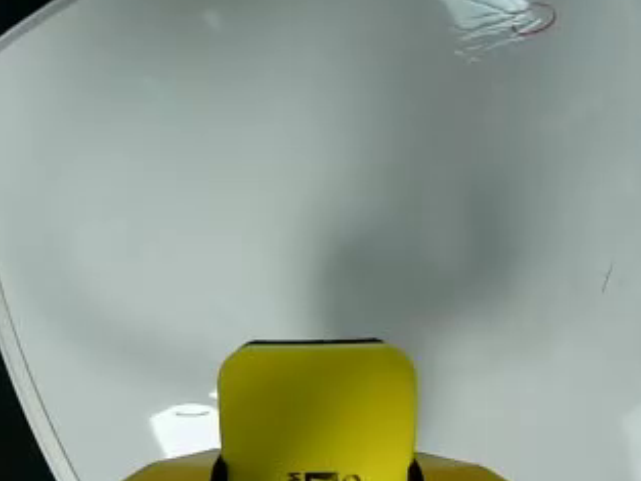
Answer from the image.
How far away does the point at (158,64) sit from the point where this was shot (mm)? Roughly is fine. approximately 222 mm
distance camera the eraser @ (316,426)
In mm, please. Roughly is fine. approximately 91 mm
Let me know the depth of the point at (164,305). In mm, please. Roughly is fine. approximately 208 mm
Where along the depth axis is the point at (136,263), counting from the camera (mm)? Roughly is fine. approximately 210 mm
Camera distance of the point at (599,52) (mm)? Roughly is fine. approximately 224 mm
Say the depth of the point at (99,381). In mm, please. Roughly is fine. approximately 203 mm
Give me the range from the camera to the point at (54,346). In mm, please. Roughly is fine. approximately 205 mm
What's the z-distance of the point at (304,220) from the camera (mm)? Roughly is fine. approximately 212 mm
